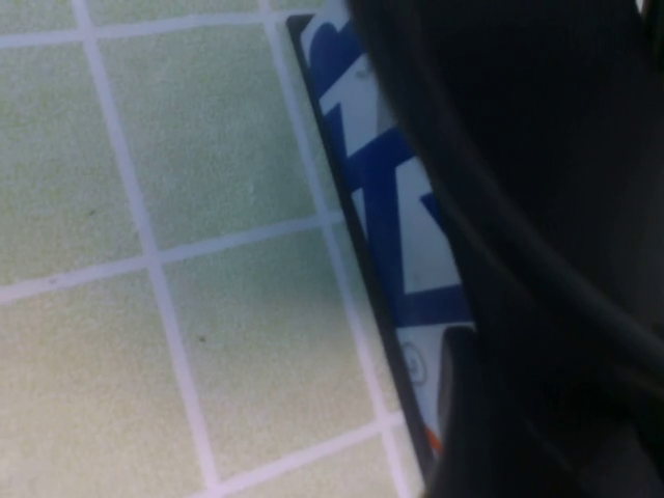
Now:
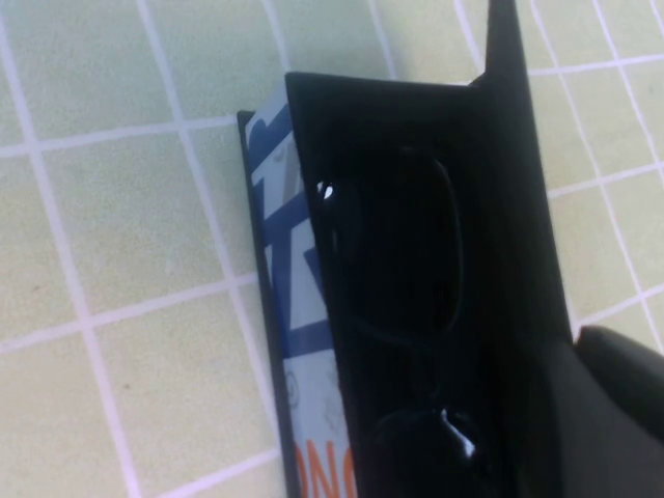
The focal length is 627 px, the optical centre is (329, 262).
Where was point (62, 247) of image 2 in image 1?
[124, 162]
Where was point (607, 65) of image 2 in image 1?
out of view
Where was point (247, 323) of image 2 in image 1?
[344, 268]
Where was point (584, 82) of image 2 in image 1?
out of view
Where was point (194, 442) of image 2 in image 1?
[281, 411]
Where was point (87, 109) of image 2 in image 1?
out of view
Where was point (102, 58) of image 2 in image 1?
out of view
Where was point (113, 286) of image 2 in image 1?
[185, 215]
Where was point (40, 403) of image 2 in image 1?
[97, 355]
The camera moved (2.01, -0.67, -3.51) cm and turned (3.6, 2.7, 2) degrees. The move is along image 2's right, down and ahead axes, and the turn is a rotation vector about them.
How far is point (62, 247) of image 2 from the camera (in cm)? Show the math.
In image 1: (124, 162)
Lens distortion: small
With the camera's turn undone = (124, 162) rotated by (-3.6, -2.7, -2) degrees = (90, 208)
Shift in y = 208 - 247 = -39 px
Pixels from centre = 208 - 262 = -54 px
Depth = (focal length * move down - pixels from centre * move ahead) / shift = (627 * (-0.67) - (-54) * (-3.51)) / (-39) = (-420.09 - 189.54) / (-39) = -609.63 / (-39) = 15.6 cm
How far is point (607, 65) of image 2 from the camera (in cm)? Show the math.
In image 1: out of view, so can't triangulate
Depth ~ 26.6 cm
